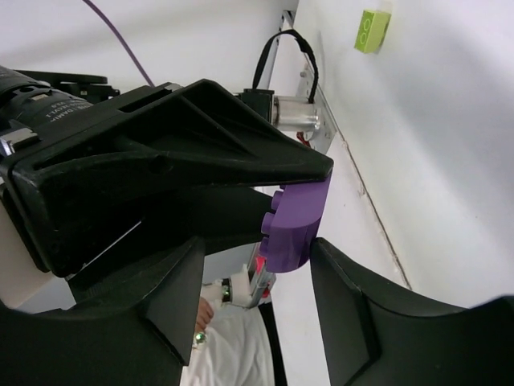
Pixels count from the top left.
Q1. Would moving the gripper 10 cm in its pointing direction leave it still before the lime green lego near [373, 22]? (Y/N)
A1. Y.

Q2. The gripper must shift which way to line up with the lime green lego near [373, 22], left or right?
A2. My answer: right.

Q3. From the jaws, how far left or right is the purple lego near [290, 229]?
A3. 0.6 in to the right, more or less.

